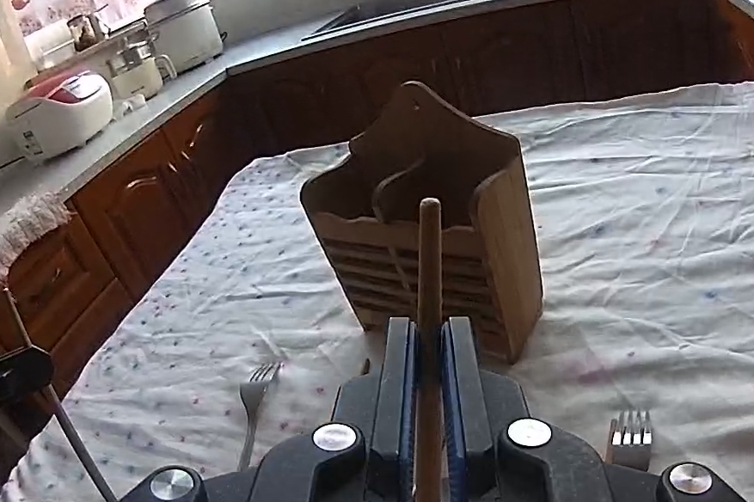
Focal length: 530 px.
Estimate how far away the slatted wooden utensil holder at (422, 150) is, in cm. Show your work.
True span ~ 18.6 cm
Opposite edges: (330, 169), (542, 292)
Span in the image = sqrt((542 - 330)**2 + (292 - 169)**2) = 245 px
Distance from the camera = focal length * true span / span in the image = 530 * 18.6 / 245 = 40.2 cm
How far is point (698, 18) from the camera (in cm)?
117.6
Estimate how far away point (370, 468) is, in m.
0.073
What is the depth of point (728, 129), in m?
0.531
